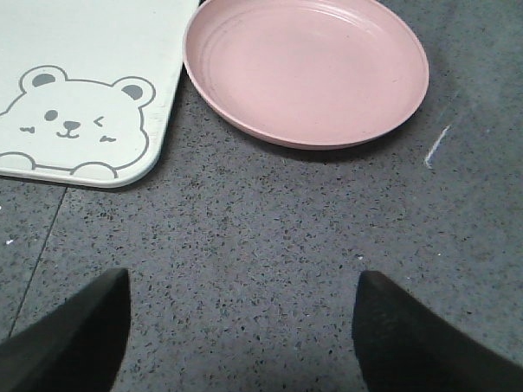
How far must the end effector travel sideways and vertically to aim directly at the pink plate in centimeters? Right 5.5 cm / up 3.5 cm
How far forward is the pink plate, measured from the fingertips along where the gripper points in centimeters? About 27.7 cm
